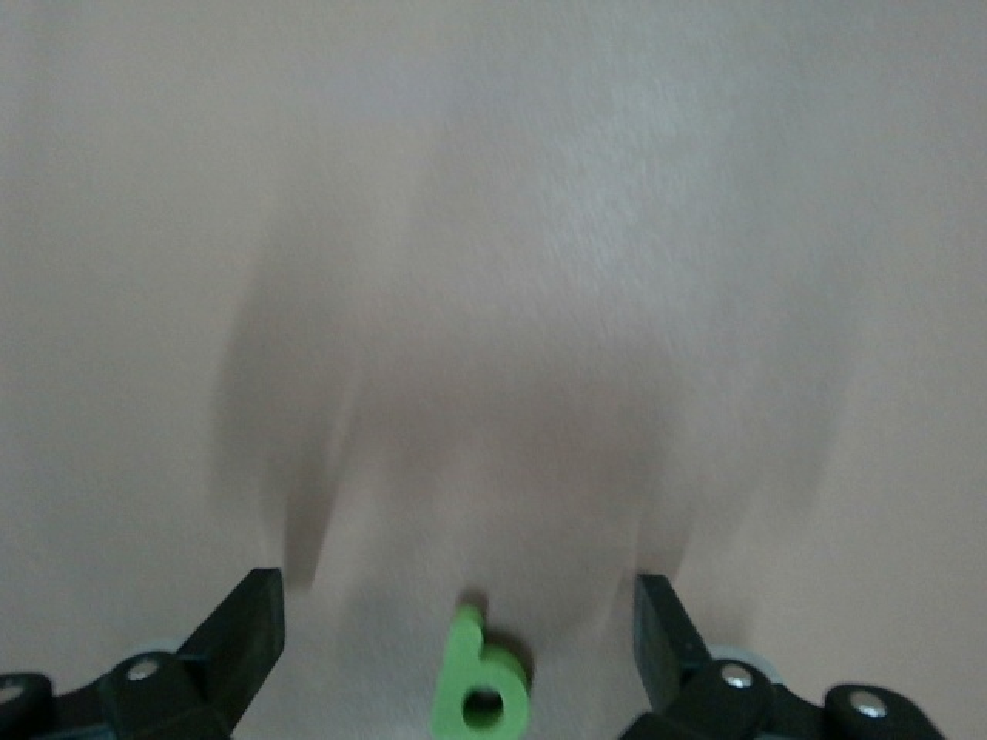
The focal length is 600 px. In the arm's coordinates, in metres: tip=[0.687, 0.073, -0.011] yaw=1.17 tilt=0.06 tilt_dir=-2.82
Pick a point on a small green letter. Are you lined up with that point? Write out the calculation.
Small green letter: at (483, 694)
Going straight down, the gripper lands at: (460, 602)
Offset right in the image ≈ 0.007 m
Offset up in the image ≈ -0.022 m
Image right, in the arm's axes = (cos(yaw), sin(yaw)) = (cos(1.17), sin(1.17)) = (0.390, 0.921)
Image up, in the arm's axes = (-sin(yaw), cos(yaw)) = (-0.921, 0.390)
Move = offset right · image right + offset up · image up = 0.007 · (0.390, 0.921) + (-0.022) · (-0.921, 0.390) = (0.023, -0.002) m
Goal = tip + move = (0.687, 0.073) + (0.023, -0.002) = (0.710, 0.071) m
Distance to move = √(0.023² + (-0.002)²) = 0.023 m
Lined up (within 0.02 m)? 0.023 ≥ 0.02, so no
